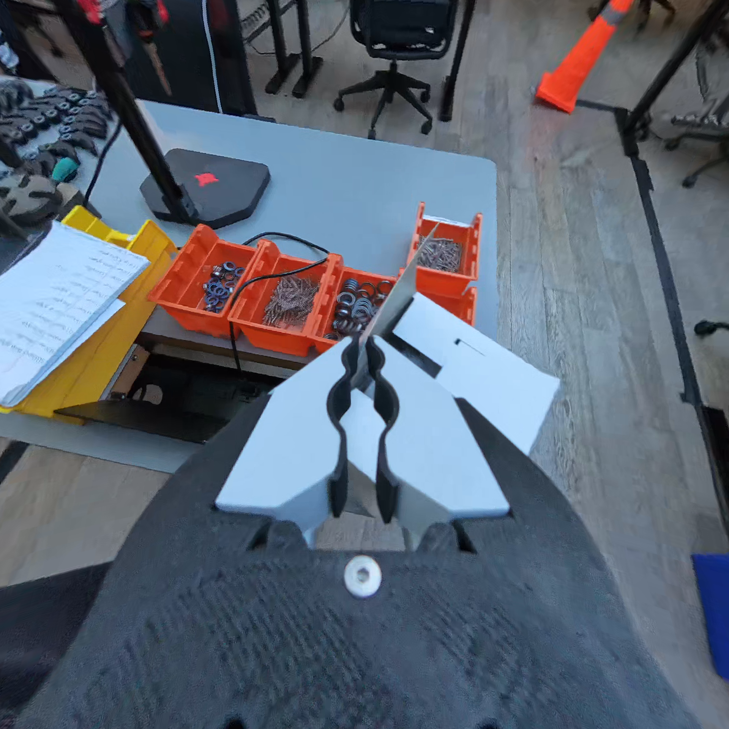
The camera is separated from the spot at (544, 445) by 1175 mm.
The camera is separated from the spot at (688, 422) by 1249 mm.
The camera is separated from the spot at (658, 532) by 1066 mm.
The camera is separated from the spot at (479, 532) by 60 mm.
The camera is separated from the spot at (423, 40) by 1646 mm.
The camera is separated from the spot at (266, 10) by 2557 mm.
